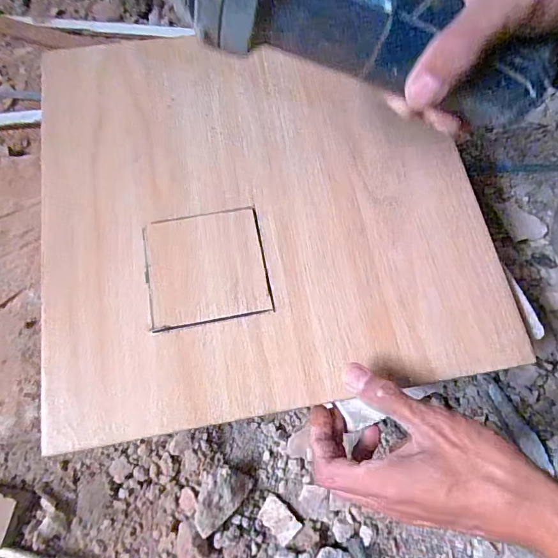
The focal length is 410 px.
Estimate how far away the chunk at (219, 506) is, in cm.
37.3
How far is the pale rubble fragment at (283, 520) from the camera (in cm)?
38.4
